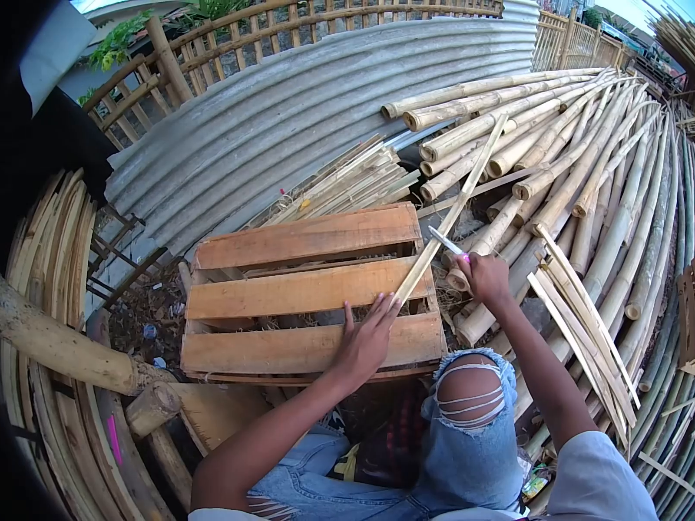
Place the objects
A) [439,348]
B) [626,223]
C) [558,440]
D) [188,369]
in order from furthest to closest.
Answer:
[626,223], [188,369], [439,348], [558,440]

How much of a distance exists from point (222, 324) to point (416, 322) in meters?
0.55

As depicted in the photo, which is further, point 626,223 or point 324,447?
point 626,223

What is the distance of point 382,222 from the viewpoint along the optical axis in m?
0.56

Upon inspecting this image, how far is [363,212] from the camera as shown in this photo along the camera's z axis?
1.926 ft

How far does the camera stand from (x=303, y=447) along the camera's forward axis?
0.49 m

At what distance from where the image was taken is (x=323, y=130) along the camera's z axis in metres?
0.97

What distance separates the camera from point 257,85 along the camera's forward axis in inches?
28.47

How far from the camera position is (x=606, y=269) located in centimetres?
56.3

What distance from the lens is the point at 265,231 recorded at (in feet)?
2.04

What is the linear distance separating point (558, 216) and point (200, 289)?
1.10 metres

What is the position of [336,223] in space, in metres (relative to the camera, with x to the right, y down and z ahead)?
(-0.025, -0.080, 0.579)

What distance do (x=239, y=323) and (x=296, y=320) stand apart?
0.659ft

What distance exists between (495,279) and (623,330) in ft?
3.02

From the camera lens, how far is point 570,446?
0.18m

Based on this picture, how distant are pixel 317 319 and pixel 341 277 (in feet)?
1.30

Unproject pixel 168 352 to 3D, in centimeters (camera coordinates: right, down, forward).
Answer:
(-83.3, 41.4, 96.5)

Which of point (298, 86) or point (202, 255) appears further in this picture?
point (298, 86)

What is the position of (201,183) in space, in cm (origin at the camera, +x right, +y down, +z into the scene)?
(-54.2, -27.3, 84.4)

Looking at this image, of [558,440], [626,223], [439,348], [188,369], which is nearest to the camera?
[558,440]

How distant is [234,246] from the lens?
0.62 m

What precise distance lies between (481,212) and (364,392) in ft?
2.81

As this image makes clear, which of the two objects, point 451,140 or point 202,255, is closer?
point 202,255
